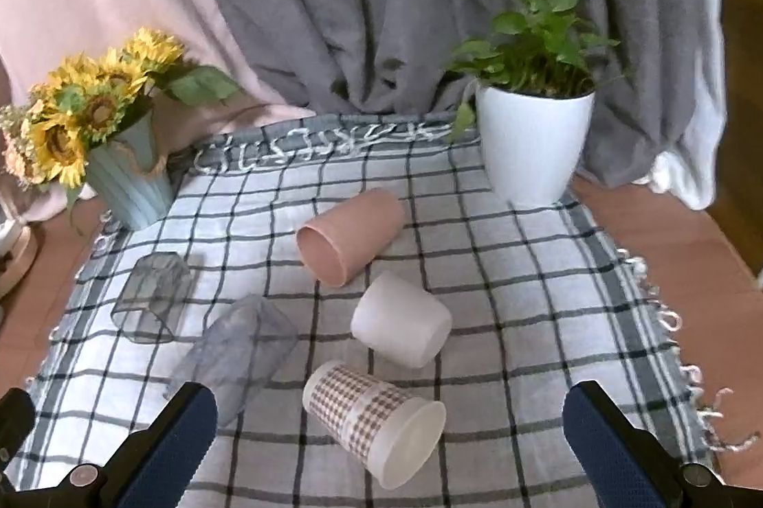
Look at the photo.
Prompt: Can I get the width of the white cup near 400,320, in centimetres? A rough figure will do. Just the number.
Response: 8

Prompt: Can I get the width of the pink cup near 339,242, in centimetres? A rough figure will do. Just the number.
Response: 7

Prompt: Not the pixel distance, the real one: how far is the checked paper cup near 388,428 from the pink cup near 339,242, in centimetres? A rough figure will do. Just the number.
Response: 19

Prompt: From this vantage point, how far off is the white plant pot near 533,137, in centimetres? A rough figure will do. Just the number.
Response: 42

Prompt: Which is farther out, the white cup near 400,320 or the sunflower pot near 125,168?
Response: sunflower pot

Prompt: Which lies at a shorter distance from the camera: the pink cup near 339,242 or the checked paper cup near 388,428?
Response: checked paper cup

